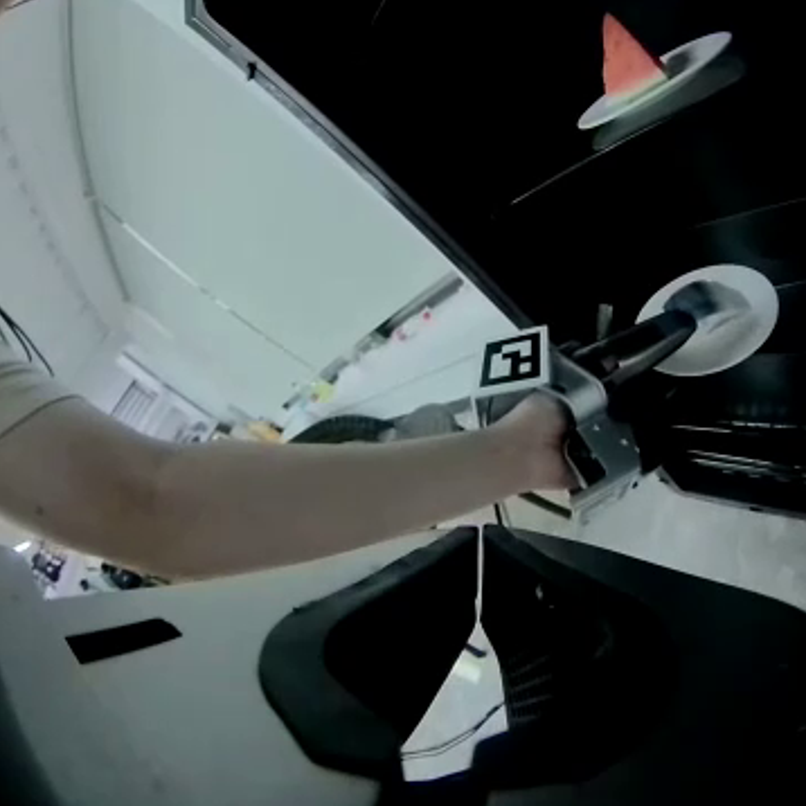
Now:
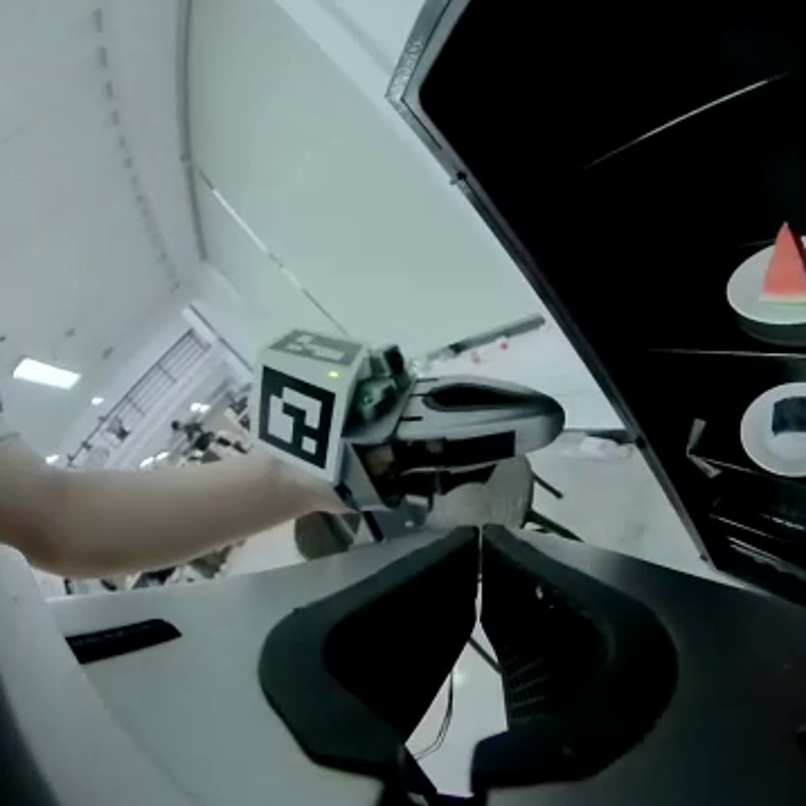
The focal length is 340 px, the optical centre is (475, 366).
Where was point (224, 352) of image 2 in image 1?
[171, 398]
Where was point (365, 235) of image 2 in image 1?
[268, 230]
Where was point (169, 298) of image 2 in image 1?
[101, 348]
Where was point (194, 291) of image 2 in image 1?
[125, 337]
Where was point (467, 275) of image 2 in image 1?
[373, 247]
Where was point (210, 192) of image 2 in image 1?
[120, 227]
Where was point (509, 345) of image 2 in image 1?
[432, 314]
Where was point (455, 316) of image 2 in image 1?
[372, 298]
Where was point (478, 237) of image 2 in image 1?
[373, 203]
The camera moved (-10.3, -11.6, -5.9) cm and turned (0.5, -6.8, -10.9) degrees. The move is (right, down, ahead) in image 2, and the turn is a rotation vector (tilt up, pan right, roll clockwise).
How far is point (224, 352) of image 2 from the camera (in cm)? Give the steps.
Same point in image 1: (171, 398)
Lens distortion: too large to triangulate
Estimated depth: about 439.4 cm
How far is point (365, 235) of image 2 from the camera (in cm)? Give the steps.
Same point in image 1: (268, 230)
Lens distortion: too large to triangulate
Estimated depth: about 130.8 cm
